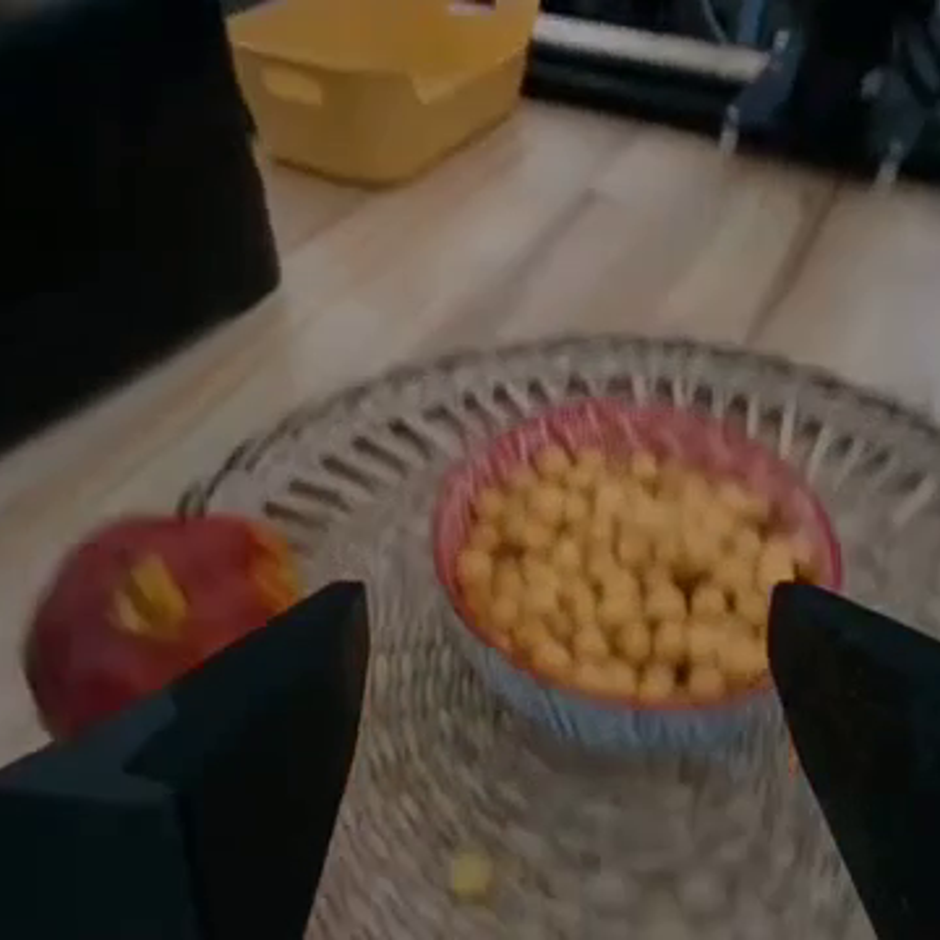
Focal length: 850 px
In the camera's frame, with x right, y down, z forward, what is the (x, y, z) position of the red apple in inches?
[-3.4, 1.1, 8.5]
